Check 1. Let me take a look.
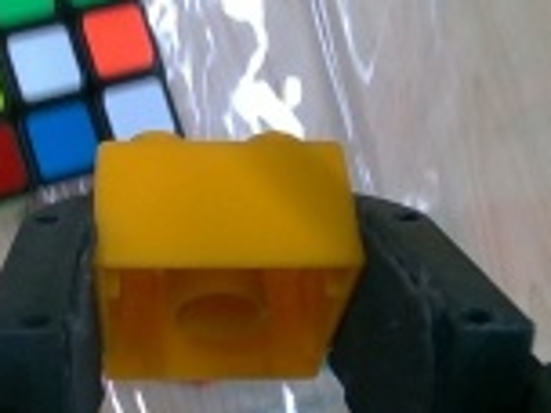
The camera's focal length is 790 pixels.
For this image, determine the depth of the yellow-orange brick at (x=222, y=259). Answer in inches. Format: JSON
{"answer_in": 3.6}
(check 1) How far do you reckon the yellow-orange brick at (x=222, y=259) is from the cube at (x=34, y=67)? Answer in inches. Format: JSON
{"answer_in": 4.0}
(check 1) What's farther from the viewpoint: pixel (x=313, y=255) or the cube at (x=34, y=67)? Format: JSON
{"answer": "cube at (x=34, y=67)"}
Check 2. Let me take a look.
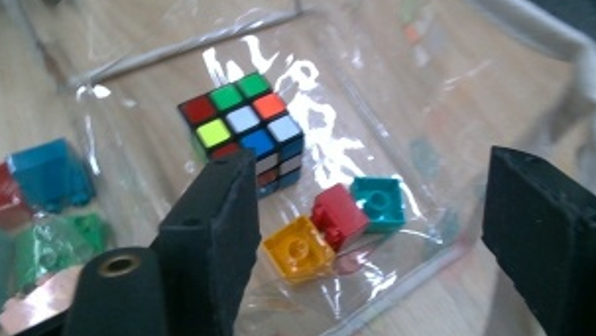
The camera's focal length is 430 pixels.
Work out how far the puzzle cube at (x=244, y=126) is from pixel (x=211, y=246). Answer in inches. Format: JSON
{"answer_in": 7.3}
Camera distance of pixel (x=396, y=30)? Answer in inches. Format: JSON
{"answer_in": 14.9}
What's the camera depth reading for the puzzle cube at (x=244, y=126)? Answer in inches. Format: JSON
{"answer_in": 9.8}
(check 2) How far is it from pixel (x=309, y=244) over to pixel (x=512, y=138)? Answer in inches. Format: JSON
{"answer_in": 7.8}
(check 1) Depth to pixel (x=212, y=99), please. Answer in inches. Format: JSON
{"answer_in": 9.9}
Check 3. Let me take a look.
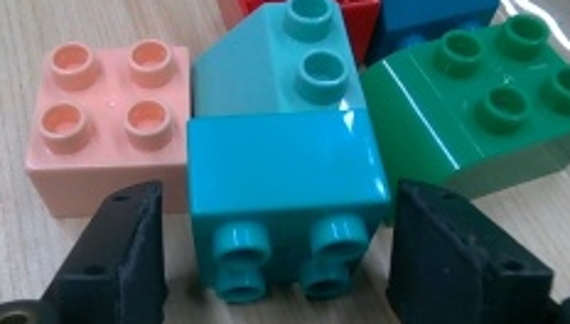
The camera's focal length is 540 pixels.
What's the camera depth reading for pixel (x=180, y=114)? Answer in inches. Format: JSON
{"answer_in": 4.2}
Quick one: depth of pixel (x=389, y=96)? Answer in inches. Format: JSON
{"answer_in": 4.6}
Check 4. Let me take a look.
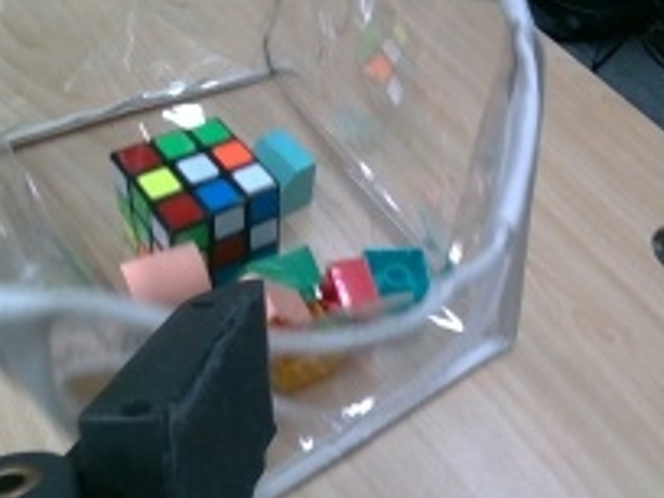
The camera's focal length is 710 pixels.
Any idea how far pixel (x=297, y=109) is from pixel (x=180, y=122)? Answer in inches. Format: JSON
{"answer_in": 2.8}
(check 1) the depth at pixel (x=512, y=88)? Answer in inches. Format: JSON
{"answer_in": 11.6}
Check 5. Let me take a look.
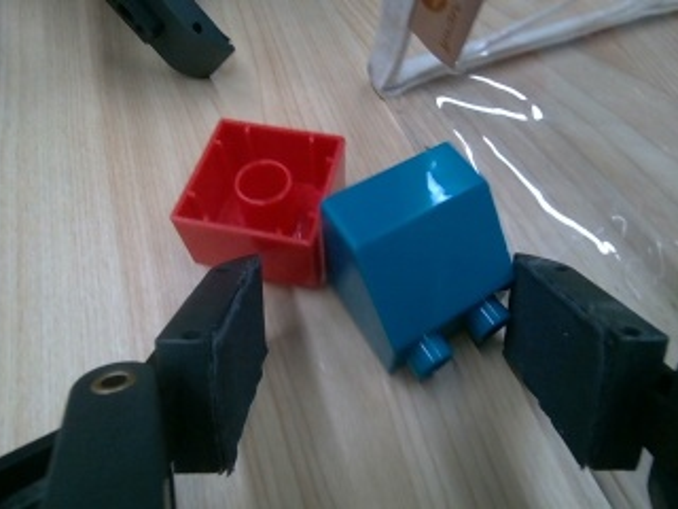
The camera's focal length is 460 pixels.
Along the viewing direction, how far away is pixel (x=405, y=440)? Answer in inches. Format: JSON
{"answer_in": 3.8}
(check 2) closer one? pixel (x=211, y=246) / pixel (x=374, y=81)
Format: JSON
{"answer": "pixel (x=211, y=246)"}
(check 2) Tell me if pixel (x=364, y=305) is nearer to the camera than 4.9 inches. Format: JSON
{"answer": false}
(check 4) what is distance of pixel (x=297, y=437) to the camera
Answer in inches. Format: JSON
{"answer_in": 12.3}
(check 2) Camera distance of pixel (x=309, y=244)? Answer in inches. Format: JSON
{"answer_in": 10.2}
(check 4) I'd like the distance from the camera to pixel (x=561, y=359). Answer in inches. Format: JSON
{"answer_in": 14.0}
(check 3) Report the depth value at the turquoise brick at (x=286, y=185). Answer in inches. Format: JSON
{"answer_in": 3.4}
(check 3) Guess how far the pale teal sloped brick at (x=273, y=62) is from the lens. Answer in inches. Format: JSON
{"answer_in": 4.1}
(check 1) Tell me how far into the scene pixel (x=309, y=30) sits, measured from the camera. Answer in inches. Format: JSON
{"answer_in": 10.5}
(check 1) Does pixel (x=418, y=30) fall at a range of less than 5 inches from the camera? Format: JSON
{"answer": false}
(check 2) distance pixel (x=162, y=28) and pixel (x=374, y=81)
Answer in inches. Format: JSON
{"answer_in": 7.0}
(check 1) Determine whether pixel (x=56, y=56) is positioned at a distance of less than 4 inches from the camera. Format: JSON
{"answer": false}
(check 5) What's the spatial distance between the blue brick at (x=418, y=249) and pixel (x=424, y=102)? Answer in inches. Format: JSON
{"answer_in": 3.1}
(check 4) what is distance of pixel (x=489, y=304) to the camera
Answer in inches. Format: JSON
{"answer_in": 14.5}
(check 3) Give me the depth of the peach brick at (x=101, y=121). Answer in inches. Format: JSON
{"answer_in": 4.1}
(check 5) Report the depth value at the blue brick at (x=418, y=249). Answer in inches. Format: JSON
{"answer_in": 3.4}
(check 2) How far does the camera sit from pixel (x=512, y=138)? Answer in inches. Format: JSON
{"answer_in": 13.2}
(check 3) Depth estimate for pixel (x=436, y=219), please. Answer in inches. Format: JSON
{"answer_in": 3.0}
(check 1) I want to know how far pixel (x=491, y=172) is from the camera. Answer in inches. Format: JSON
{"answer_in": 11.3}
